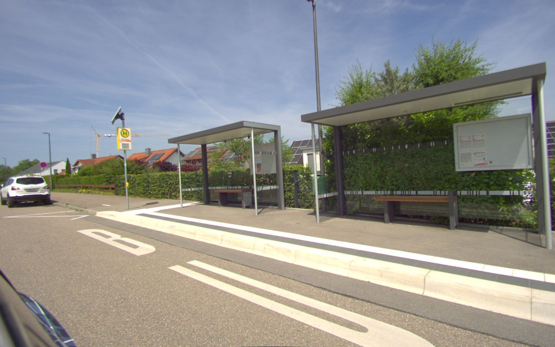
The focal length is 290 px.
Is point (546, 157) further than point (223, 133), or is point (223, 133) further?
point (223, 133)

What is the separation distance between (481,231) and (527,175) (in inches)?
53.4

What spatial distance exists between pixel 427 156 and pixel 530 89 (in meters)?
2.06

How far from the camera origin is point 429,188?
20.9 feet

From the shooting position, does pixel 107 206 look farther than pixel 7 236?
Yes

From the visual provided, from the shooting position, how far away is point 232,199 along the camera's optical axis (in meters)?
11.3

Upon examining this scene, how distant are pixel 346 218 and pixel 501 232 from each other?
122 inches

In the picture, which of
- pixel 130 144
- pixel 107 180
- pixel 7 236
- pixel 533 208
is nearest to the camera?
pixel 533 208

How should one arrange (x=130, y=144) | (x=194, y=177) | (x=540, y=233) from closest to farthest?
(x=540, y=233) → (x=130, y=144) → (x=194, y=177)

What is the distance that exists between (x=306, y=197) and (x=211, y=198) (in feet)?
14.9

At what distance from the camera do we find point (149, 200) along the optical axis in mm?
15555

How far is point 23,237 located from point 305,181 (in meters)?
8.01

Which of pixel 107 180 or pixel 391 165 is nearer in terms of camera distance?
pixel 391 165

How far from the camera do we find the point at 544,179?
5057 mm

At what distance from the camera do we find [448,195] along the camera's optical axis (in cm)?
615

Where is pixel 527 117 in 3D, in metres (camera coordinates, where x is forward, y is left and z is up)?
(5.22, -4.60, 0.97)

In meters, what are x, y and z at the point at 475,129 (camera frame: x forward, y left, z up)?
(5.75, -4.03, 0.83)

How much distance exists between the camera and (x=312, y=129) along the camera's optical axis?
6805mm

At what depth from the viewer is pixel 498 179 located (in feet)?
18.7

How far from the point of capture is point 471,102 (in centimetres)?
597

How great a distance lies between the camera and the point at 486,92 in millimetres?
5599

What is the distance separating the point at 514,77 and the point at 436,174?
2552mm

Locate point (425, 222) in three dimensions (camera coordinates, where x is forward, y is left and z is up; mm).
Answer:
(6467, -3405, -1096)
